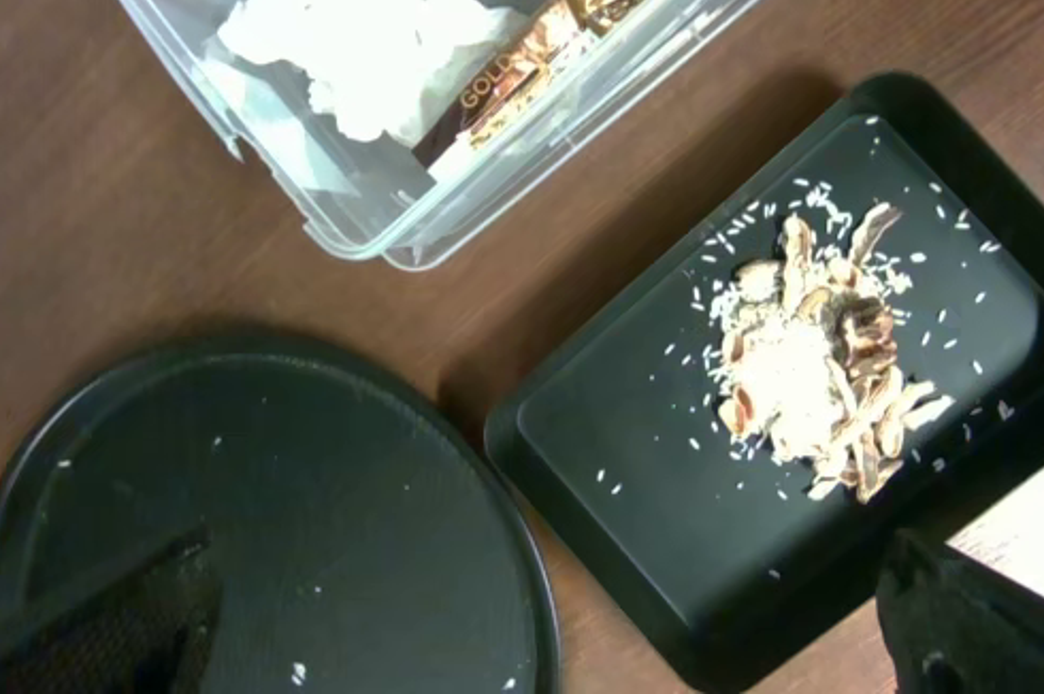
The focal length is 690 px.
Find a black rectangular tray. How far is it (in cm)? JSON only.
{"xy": [733, 565], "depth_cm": 36.8}
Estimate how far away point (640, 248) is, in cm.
37.2
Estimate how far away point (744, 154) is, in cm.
36.2
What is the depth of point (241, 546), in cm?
41.0
